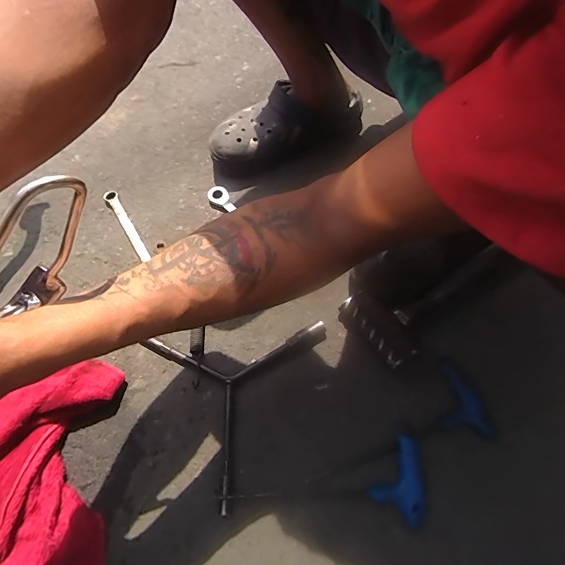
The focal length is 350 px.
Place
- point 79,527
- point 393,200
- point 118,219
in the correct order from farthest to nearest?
point 118,219, point 79,527, point 393,200

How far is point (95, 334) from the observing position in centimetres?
19.2

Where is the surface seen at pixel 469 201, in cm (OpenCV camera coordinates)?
(8.7, -3.8, 16.3)

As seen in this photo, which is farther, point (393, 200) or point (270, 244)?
point (270, 244)

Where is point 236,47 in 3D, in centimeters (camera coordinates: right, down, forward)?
(-9.2, -46.3, 69.3)

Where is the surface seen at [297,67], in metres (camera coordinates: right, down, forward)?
(0.020, -0.286, 0.468)

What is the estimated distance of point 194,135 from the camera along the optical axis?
593 millimetres

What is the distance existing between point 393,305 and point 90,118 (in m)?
0.35

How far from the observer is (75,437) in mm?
396

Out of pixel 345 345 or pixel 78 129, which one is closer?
pixel 78 129

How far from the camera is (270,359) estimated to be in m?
0.41

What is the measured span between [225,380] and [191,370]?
0.04 metres

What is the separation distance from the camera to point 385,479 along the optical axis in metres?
0.35

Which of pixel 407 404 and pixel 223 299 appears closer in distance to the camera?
pixel 223 299

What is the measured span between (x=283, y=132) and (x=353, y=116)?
0.417 ft

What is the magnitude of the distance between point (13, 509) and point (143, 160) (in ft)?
1.57

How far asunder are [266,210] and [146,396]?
291mm

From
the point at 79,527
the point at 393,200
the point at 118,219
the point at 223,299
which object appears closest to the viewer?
the point at 393,200

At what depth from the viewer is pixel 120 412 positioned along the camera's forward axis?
405mm

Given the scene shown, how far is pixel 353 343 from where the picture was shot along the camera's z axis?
0.42 meters

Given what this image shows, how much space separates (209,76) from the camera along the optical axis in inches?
25.79

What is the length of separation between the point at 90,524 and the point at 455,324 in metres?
0.45

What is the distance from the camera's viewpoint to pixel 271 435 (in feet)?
1.28
